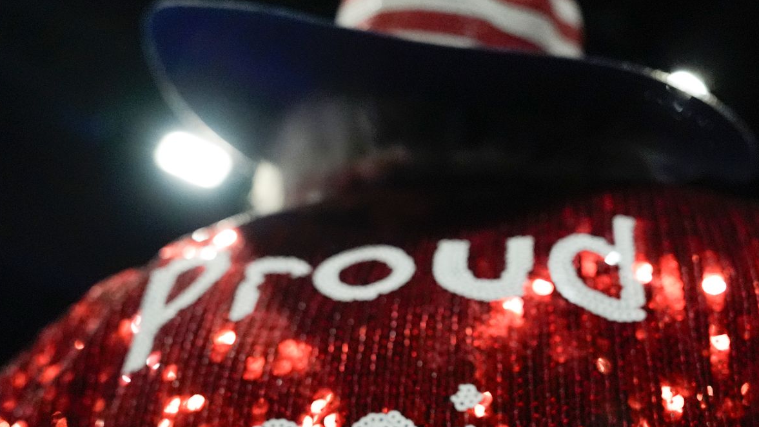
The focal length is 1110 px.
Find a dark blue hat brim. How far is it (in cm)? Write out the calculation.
Position in the image: (345, 60)
Edge pixels: (150, 45), (747, 129)
Span in pixels = sqrt((747 - 150)^2 + (129 - 45)^2) = 603 px
True span: about 37.8 cm
Depth = focal length * true span / span in pixels = 1110 * 37.8 / 603 = 69.6 cm
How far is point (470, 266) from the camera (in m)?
0.611
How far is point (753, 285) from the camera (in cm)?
57.5
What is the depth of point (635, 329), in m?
0.568
